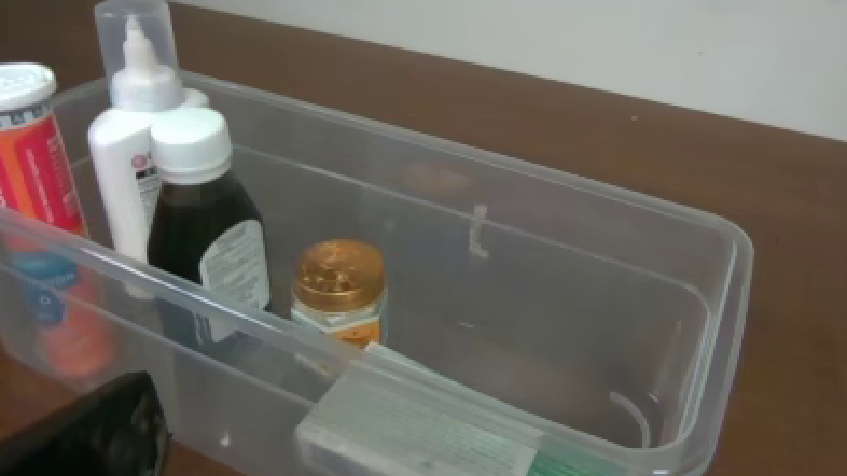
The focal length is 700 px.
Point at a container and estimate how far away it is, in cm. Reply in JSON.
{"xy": [567, 294], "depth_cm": 30.9}
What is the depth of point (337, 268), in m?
0.311
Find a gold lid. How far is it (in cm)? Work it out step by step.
Location: (339, 285)
Edge pixels: (298, 275), (382, 275)
Apparent size = 382 - 298 = 84 px
Physical size ≈ 3.7 cm
Distance from the camera = focal length · physical size / apparent size = 700 · 3.7 / 84 = 30.8 cm
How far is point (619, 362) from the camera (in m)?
0.315
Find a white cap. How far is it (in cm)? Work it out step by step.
Location: (190, 136)
Edge pixels: (191, 108), (191, 184)
Apparent size = 184 - 108 = 76 px
Physical size ≈ 3.1 cm
Distance from the camera = focal length · physical size / apparent size = 700 · 3.1 / 76 = 28.6 cm
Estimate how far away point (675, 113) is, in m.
0.612
